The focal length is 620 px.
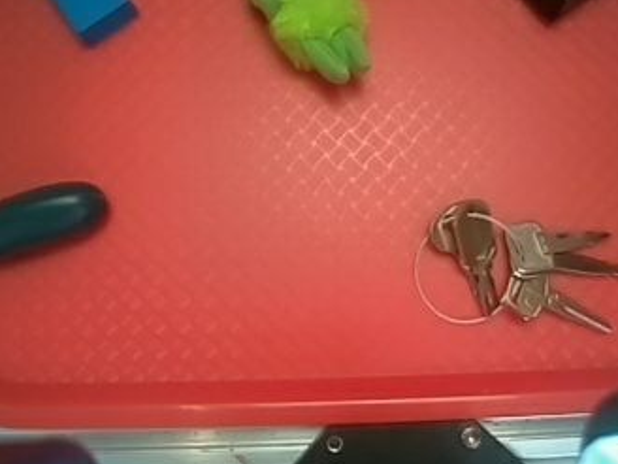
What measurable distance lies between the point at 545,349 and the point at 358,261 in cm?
9.7

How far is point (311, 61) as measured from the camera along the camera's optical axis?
271 millimetres

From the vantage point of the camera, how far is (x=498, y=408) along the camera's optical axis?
26.8 cm

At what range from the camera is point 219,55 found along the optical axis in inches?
11.90

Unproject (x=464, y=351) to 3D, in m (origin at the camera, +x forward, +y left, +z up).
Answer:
(0.282, -0.072, -0.055)

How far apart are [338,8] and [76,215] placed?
14.5cm

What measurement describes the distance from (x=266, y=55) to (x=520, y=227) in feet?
0.475

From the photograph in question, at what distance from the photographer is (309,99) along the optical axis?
298mm

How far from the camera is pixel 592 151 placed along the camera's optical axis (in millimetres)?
289

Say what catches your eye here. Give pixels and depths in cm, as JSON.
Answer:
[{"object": "fuzzy green plush toy", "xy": [309, 10], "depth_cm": 26.7}, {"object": "plastic pickle", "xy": [31, 221], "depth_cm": 27.9}, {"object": "red tray", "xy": [332, 378], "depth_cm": 28.4}]

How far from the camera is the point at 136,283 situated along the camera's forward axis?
0.292 m

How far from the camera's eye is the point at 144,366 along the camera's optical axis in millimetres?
288

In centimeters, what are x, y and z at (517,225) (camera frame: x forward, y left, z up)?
(28.3, -9.6, 0.3)

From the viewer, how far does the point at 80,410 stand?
0.274 m

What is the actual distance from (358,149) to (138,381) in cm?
14.8
